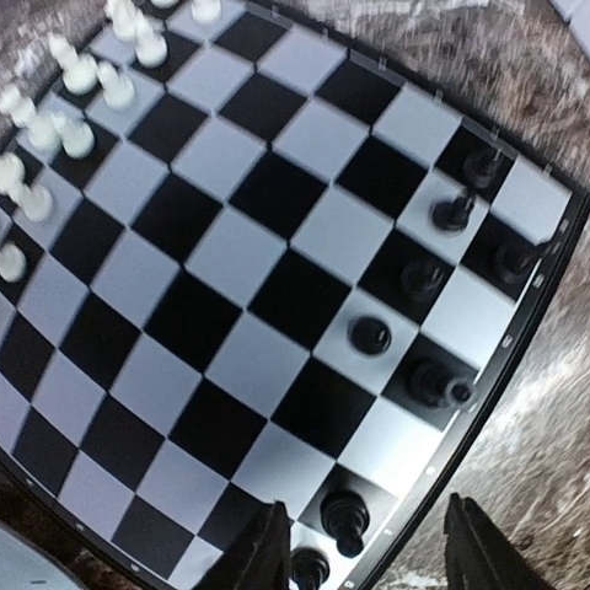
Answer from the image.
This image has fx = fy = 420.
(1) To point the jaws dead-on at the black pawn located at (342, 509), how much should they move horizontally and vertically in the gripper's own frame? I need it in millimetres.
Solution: left: 9 millimetres, then down: 55 millimetres
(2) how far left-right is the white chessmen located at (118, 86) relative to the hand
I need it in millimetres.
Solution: left: 119 millimetres
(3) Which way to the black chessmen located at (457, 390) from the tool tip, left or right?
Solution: right
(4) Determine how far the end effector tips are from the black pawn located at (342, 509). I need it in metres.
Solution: 0.072 metres
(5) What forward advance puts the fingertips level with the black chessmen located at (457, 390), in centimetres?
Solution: 4.6 centimetres
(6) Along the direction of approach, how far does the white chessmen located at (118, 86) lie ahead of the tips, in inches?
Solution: 5.0 inches
